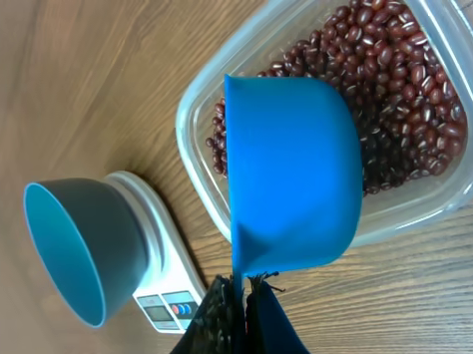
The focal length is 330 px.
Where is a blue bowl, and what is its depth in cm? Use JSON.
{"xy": [83, 224], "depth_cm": 28.8}
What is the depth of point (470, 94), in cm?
10.6
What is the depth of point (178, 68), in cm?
29.6
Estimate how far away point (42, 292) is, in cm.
89.1
